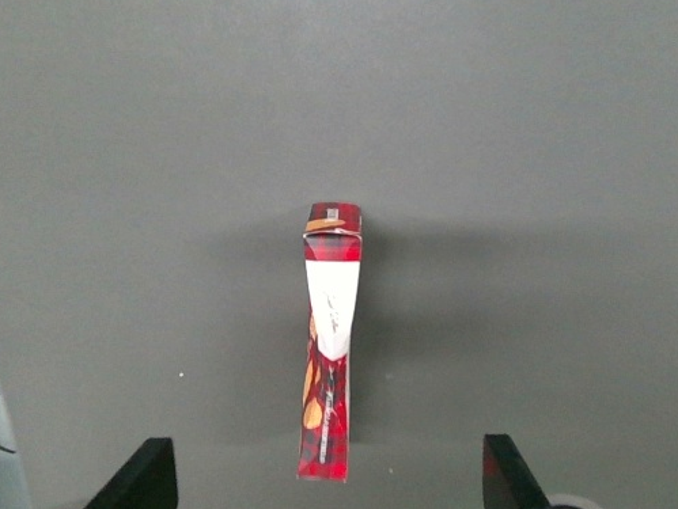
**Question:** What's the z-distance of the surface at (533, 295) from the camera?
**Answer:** 47.8 cm

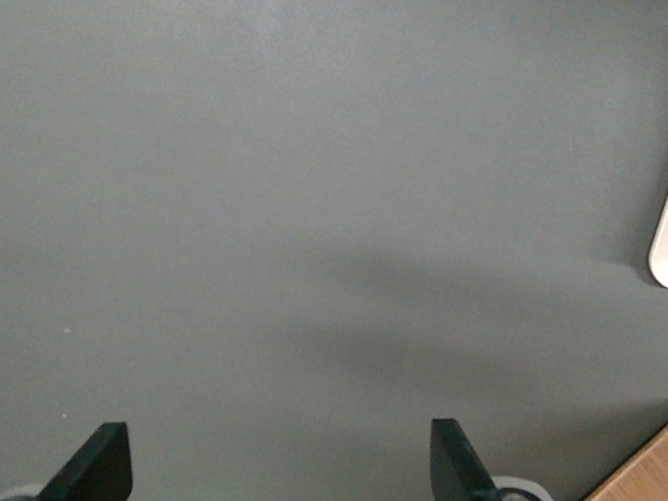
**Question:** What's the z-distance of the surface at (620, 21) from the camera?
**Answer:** 47.7 cm

